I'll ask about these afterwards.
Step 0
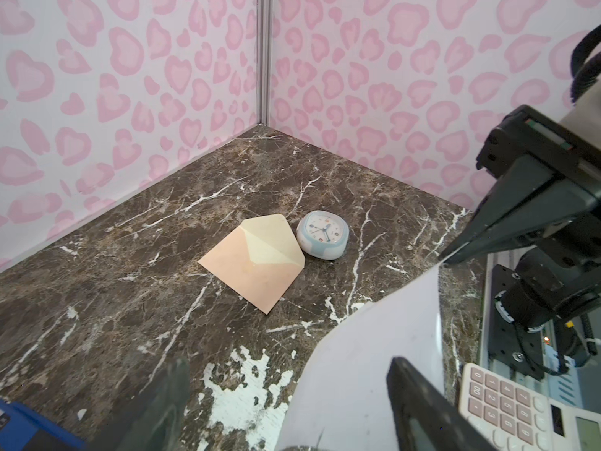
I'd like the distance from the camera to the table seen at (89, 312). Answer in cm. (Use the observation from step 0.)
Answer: 37.5 cm.
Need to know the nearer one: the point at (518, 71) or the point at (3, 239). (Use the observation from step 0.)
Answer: The point at (3, 239).
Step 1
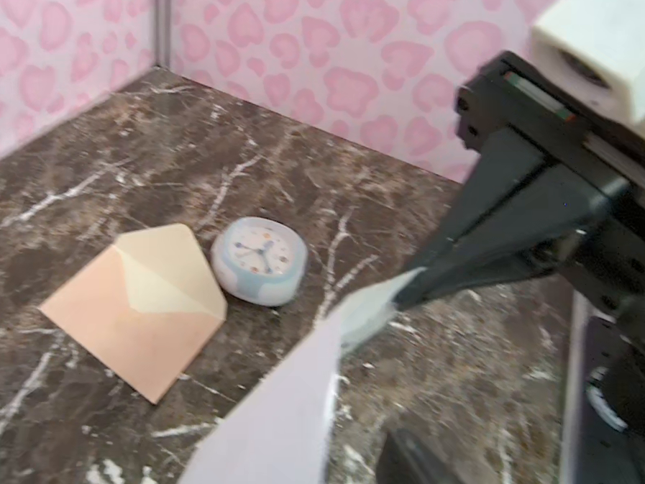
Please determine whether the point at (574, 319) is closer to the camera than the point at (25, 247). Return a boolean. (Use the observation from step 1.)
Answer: False
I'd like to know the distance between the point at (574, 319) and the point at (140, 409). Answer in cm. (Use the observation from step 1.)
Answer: 46.9 cm.
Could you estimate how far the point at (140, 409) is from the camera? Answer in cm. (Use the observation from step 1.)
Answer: 42.3 cm.
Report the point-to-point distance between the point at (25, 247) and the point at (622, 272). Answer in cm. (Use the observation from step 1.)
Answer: 52.8 cm.
